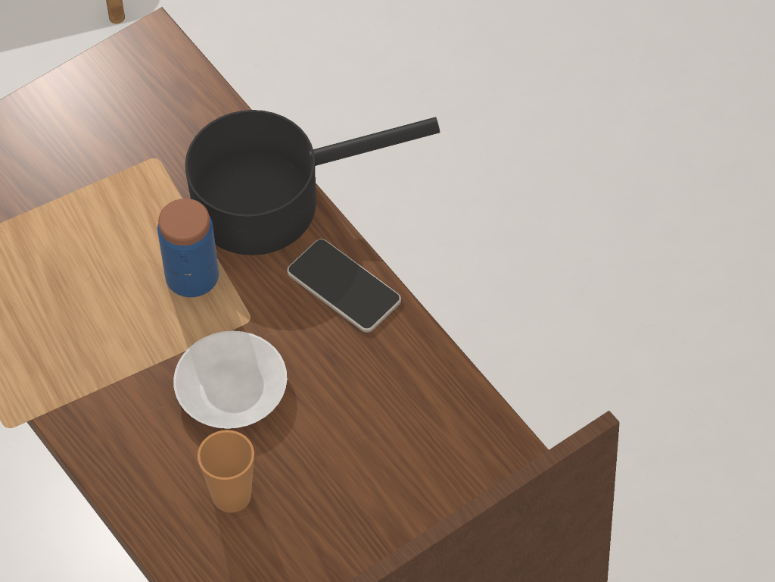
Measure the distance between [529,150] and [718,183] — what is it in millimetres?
324

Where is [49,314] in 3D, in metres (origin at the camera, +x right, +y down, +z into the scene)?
(-0.441, 0.030, 3.927)

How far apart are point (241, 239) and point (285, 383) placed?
0.220 m

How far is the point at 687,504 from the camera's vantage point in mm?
4724

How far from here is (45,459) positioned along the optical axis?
15.742 feet

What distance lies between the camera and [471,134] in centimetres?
511.9

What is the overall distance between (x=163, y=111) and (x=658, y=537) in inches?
44.48

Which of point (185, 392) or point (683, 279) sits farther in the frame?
point (683, 279)

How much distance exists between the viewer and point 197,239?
12.561 feet

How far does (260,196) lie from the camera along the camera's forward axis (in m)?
4.014

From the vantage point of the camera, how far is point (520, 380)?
485.4 cm

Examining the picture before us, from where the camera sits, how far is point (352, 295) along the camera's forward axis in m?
3.921

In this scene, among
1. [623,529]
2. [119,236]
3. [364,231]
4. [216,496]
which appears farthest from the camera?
[364,231]

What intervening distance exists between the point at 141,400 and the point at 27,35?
5.099 feet

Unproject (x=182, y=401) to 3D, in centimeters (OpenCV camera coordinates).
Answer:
(-26.0, 14.0, 382.6)

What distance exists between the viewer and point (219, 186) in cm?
402.5

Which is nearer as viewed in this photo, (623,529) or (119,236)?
(119,236)

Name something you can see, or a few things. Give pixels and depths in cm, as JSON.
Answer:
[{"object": "plate", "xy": [230, 380], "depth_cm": 386.2}, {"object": "cup", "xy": [228, 469], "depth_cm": 376.6}]
